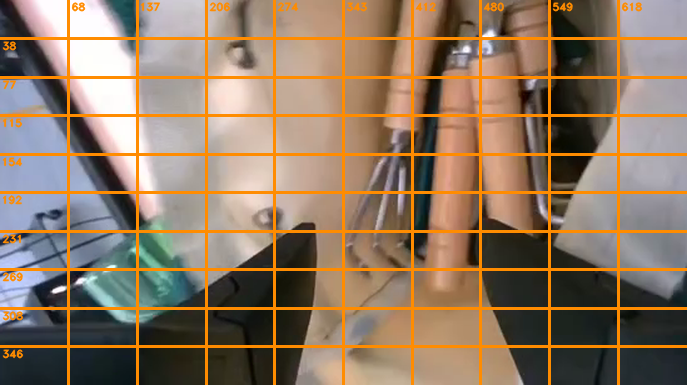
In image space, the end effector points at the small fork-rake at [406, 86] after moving up.
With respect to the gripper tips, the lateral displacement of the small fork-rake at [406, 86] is 0.01 m to the right.
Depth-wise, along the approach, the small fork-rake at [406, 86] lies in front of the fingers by 0.08 m.
